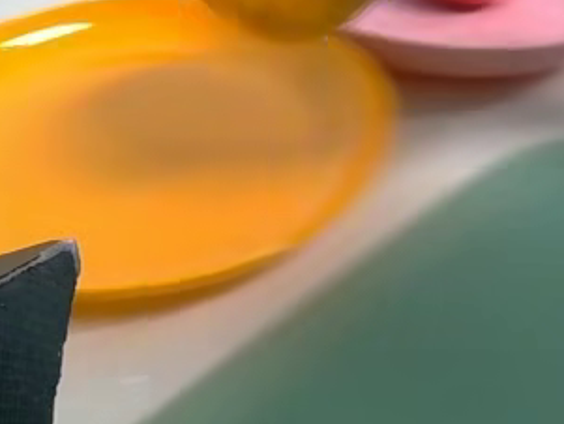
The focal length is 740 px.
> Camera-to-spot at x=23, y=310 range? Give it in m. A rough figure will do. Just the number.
0.08
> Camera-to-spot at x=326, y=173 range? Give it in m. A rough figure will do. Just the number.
0.27
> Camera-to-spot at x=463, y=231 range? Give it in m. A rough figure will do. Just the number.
0.25
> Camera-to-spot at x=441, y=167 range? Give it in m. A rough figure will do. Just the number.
0.28
